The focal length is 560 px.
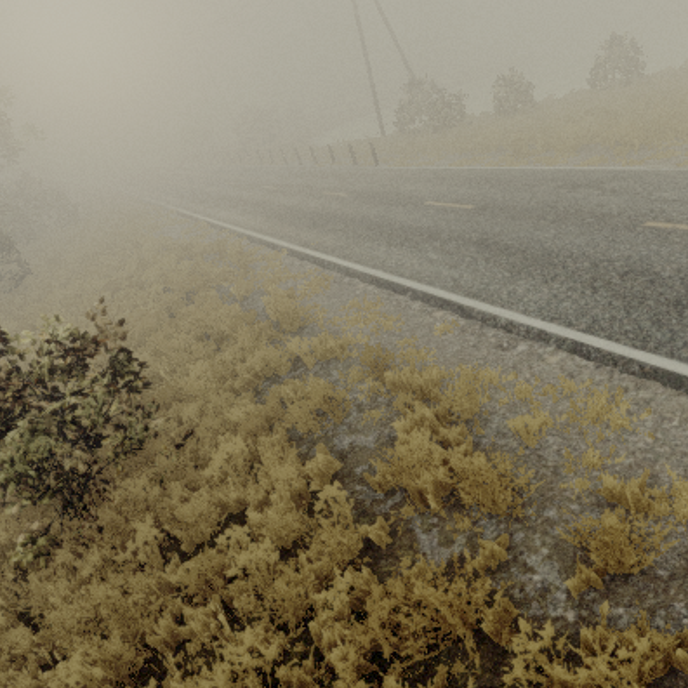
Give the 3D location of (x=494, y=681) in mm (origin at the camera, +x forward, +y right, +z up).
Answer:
(3916, 1127, -2532)

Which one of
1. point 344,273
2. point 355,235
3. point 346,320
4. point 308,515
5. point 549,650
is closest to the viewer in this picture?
point 549,650

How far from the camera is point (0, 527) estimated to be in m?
7.81

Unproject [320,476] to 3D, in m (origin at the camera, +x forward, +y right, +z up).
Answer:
(6.63, -0.24, -1.58)

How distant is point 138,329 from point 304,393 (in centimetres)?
650

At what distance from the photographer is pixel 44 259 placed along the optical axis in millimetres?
27196

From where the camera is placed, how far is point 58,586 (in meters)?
6.16

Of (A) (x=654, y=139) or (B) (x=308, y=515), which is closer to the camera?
(B) (x=308, y=515)

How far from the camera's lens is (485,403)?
6.86 metres

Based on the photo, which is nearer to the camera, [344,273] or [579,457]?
[579,457]

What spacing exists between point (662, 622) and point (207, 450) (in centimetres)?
601

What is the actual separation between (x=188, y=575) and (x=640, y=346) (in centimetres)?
574

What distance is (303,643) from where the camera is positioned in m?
4.93

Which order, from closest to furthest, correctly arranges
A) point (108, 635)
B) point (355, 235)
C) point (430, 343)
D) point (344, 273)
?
point (108, 635)
point (430, 343)
point (344, 273)
point (355, 235)

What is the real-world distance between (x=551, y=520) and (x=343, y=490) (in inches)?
85.5

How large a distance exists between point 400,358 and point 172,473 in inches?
142

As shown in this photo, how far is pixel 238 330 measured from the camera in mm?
10983

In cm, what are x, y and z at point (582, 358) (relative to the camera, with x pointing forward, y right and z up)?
(694, 316, -19)

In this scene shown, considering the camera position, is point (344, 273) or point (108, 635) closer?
point (108, 635)
